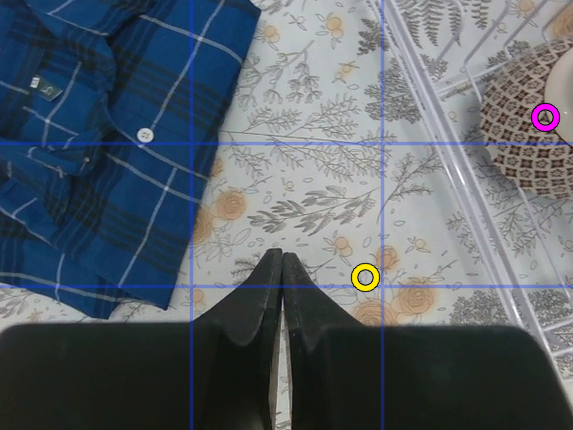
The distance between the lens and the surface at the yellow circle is 31.4 cm.
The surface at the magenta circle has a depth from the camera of 22.8 cm.
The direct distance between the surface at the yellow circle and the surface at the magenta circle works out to 16.9 cm.
